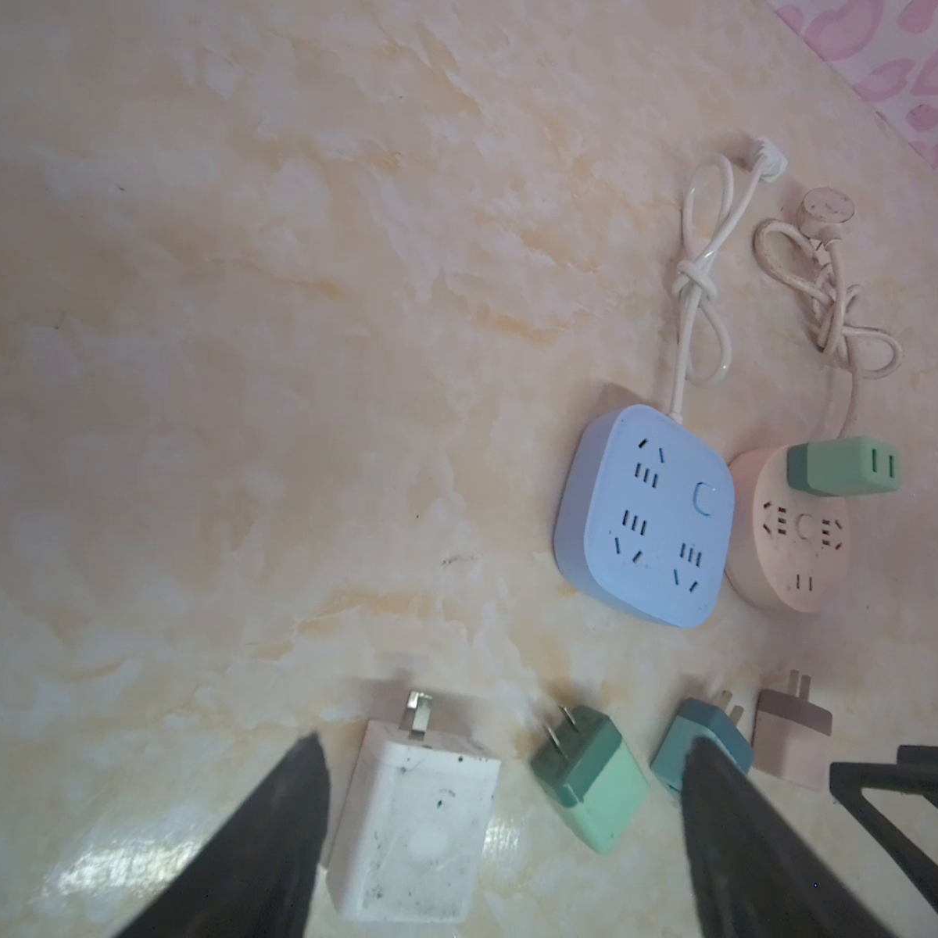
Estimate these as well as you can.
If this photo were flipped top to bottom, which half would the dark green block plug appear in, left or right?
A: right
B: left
A
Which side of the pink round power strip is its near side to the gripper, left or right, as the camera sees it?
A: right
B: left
B
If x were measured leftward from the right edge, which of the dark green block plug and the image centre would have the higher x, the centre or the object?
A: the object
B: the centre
B
